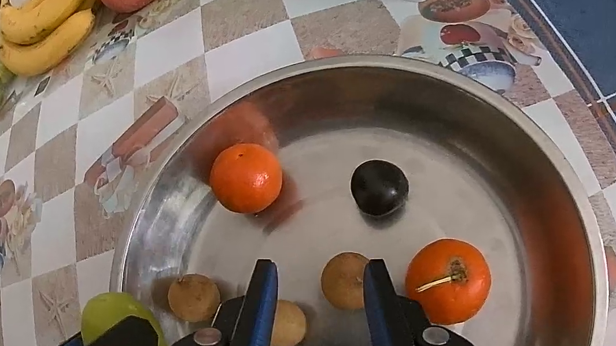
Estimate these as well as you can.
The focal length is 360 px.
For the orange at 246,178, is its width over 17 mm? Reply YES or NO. YES
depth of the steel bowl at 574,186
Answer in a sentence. The distance from the camera to the steel bowl at 574,186 is 12.4 cm.
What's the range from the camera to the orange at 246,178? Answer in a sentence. The camera is separated from the orange at 246,178 by 16.6 cm.
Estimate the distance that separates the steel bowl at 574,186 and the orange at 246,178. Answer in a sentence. The distance of the steel bowl at 574,186 from the orange at 246,178 is about 15.0 cm.
